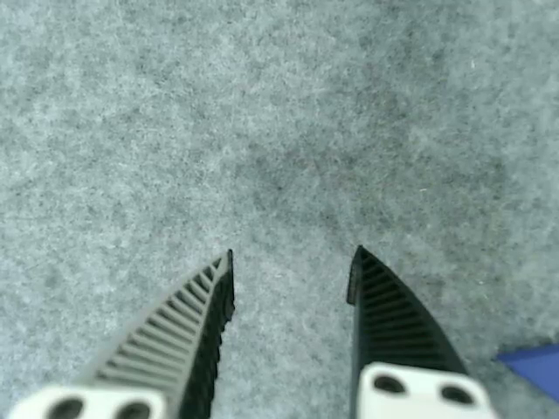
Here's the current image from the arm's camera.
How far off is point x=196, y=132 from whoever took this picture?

around 17.0 centimeters

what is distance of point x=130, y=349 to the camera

around 8.5 centimeters

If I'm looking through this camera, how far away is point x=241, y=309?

around 17.6 centimeters

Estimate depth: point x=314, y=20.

around 16.0 centimeters

